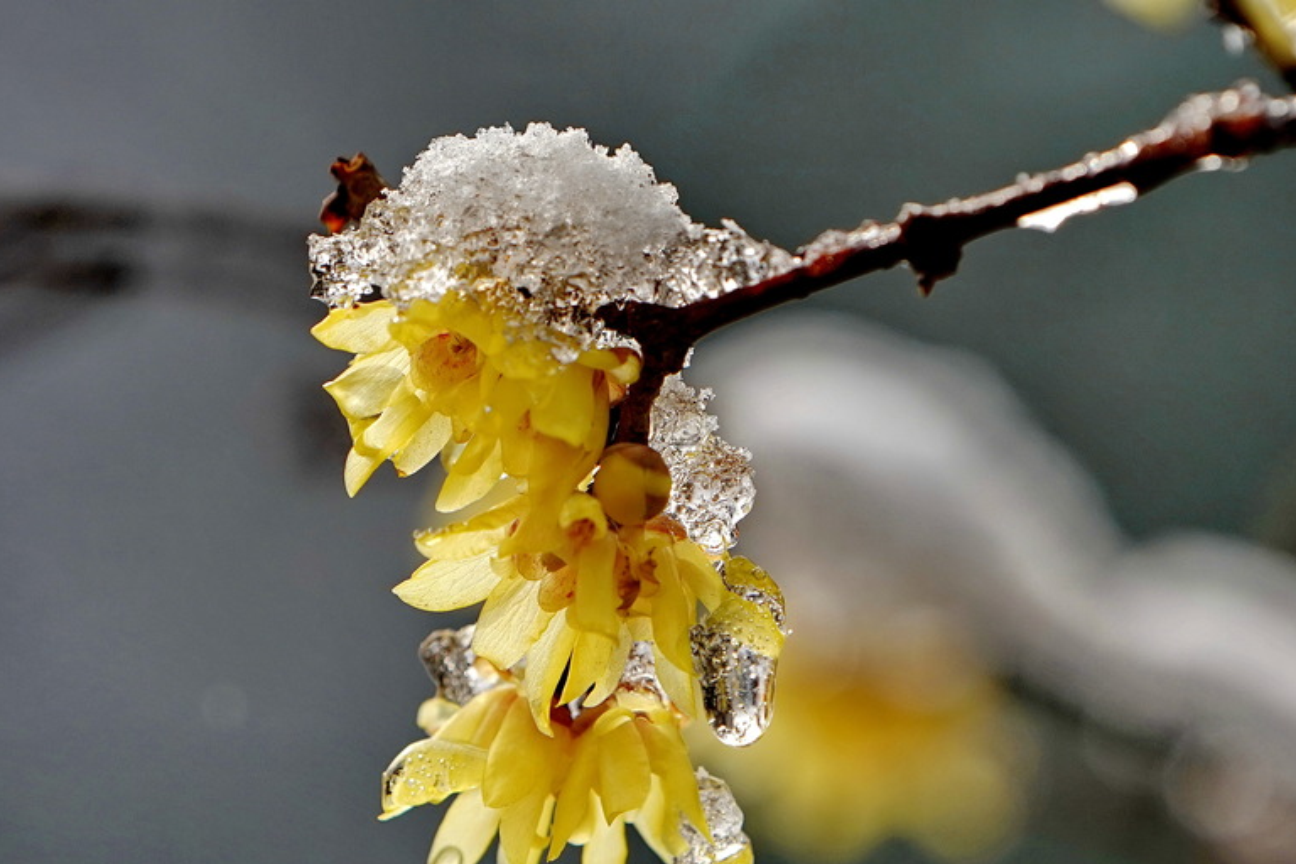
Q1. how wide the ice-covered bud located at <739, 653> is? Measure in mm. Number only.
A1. 7

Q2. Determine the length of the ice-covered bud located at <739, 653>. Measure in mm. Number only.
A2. 14

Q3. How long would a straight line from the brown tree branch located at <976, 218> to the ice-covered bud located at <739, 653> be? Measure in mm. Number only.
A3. 36

